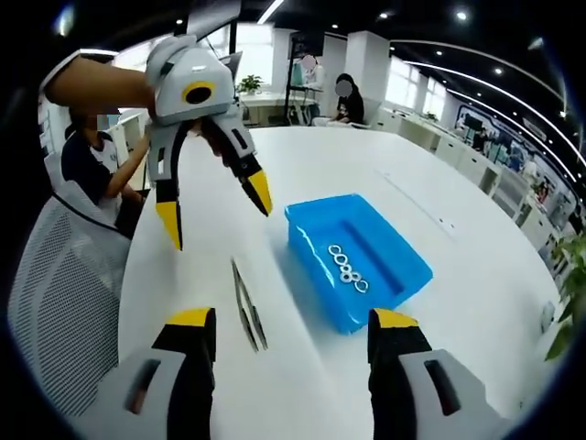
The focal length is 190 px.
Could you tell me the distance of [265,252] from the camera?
0.254 metres

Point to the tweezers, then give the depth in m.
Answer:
(245, 316), 0.185 m

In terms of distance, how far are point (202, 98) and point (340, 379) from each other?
29.2 cm

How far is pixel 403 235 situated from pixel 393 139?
0.775 m

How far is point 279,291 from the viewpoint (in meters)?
0.213

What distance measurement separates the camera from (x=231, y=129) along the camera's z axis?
18.1 centimetres

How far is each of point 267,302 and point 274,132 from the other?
656 millimetres

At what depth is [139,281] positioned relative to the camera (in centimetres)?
19.0

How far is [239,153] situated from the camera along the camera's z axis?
18.8 centimetres

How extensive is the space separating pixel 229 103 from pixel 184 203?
0.231 m

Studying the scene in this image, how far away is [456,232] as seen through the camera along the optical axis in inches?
12.56

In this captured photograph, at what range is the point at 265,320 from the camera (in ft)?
0.604

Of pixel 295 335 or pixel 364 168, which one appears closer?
pixel 295 335

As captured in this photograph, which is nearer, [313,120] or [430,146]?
[313,120]

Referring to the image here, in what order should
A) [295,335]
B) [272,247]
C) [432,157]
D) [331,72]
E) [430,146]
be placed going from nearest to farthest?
[295,335] → [272,247] → [432,157] → [430,146] → [331,72]

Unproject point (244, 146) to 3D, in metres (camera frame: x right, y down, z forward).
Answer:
(-0.054, -0.084, 0.192)

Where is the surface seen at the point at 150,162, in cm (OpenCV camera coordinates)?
(-13.8, -5.9, 14.0)

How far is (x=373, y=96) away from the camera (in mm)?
3415
